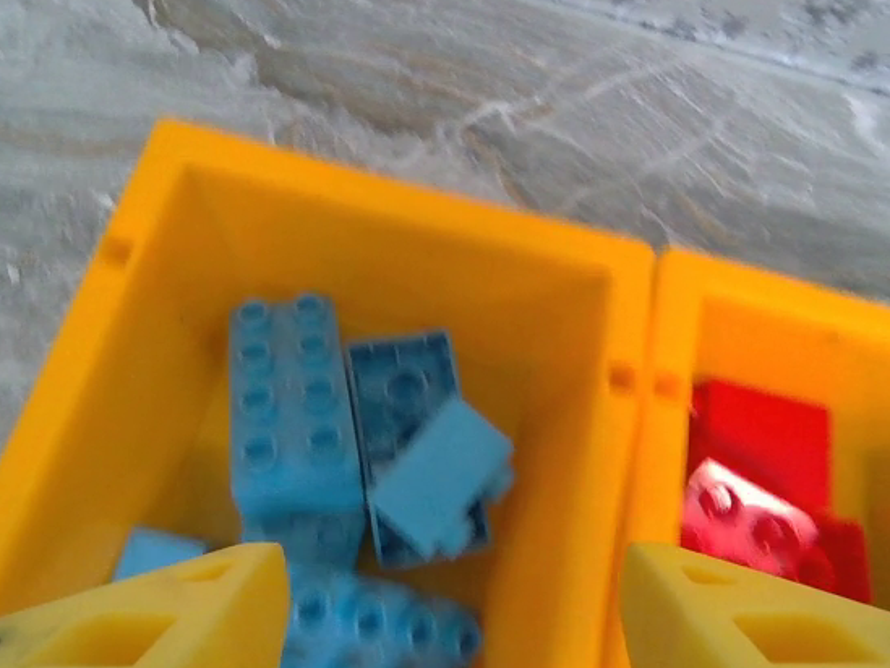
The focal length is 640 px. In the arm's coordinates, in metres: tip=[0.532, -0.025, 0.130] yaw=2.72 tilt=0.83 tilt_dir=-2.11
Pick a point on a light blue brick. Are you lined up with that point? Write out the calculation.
Light blue brick: pixel (440, 472)
Spot straight below the gripper: (412, 585)
Gap right in the image ≈ 0.003 m
Gap up in the image ≈ 0.023 m
Image right, in the arm's axes = (cos(yaw), sin(yaw)) = (cos(2.72), sin(2.72)) = (-0.912, 0.409)
Image up, in the arm's axes = (-sin(yaw), cos(yaw)) = (-0.409, -0.912)
Move = gap right × image right + gap up × image up = 0.003 × (-0.912, 0.409) + 0.023 × (-0.409, -0.912) = (-0.012, -0.020) m
New position = tip + move = (0.532, -0.025) + (-0.012, -0.020) = (0.520, -0.045) m
Length of the move = √((-0.012)² + (-0.020)²) = 0.023 m
Lined up (within 0.02 m)? 0.023 ≥ 0.02, so no
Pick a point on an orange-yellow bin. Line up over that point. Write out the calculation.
Orange-yellow bin: pixel (389, 226)
Spot straight below the gripper: (412, 585)
Gap right in the image ≈ -0.011 m
Gap up in the image ≈ 0.077 m
Image right, in the arm's axes = (cos(yaw), sin(yaw)) = (cos(2.72), sin(2.72)) = (-0.912, 0.409)
Image up, in the arm's axes = (-sin(yaw), cos(yaw)) = (-0.409, -0.912)
Move = gap right × image right + gap up × image up = -0.011 × (-0.912, 0.409) + 0.077 × (-0.409, -0.912) = (-0.021, -0.075) m
New position = tip + move = (0.532, -0.025) + (-0.021, -0.075) = (0.511, -0.100) m
Length of the move = √((-0.021)² + (-0.075)²) = 0.078 m
Already lined up (within 0.02 m)? 0.078 ≥ 0.02, so no
